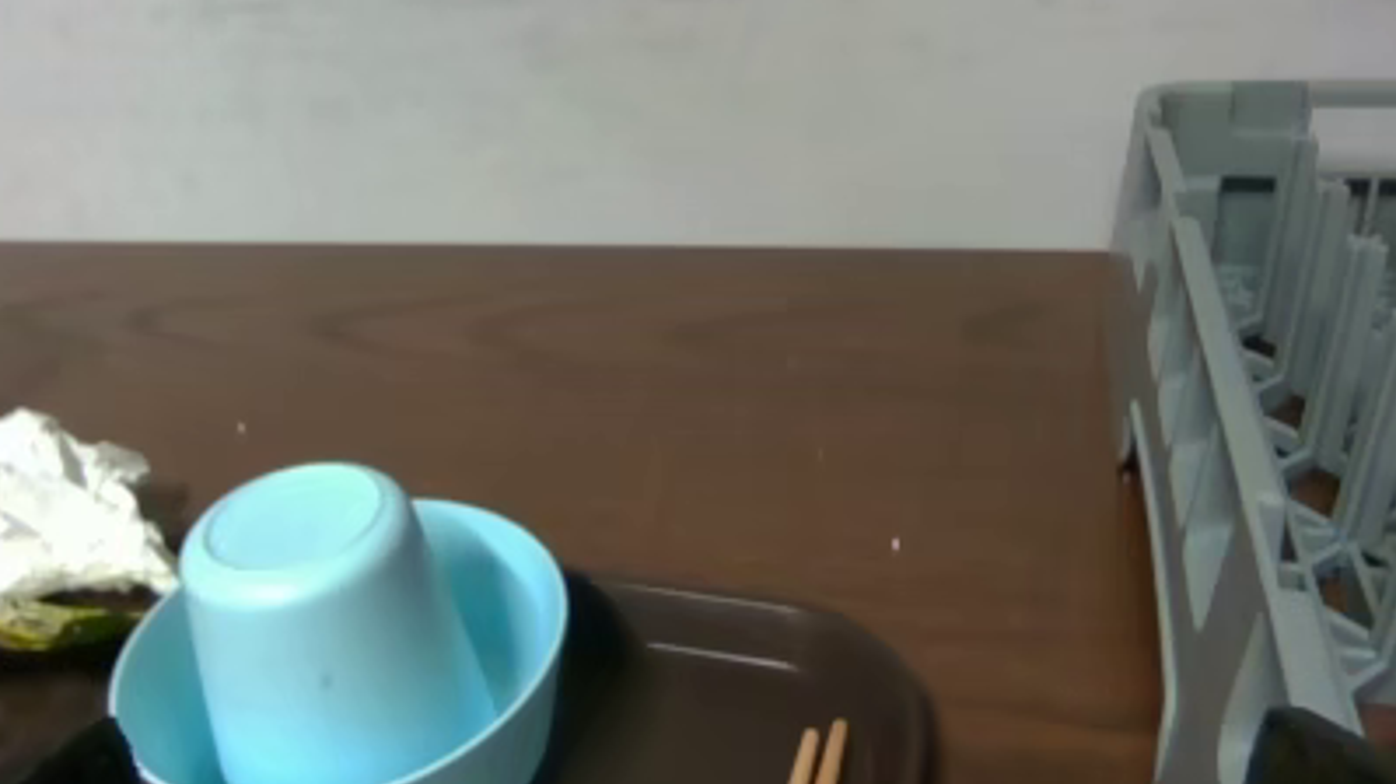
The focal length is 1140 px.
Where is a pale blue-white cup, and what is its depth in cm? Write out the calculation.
Pixel: (344, 694)
Endpoints: (199, 671), (445, 589)
Size in the image = √((445 − 199)² + (671 − 589)²) = 259 px
True size ≈ 6.1 cm
Distance = focal length × true size / size in the image = 1140 × 6.1 / 259 = 26.8 cm
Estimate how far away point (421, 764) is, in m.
0.281
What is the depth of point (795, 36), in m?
0.571
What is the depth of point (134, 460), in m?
0.434
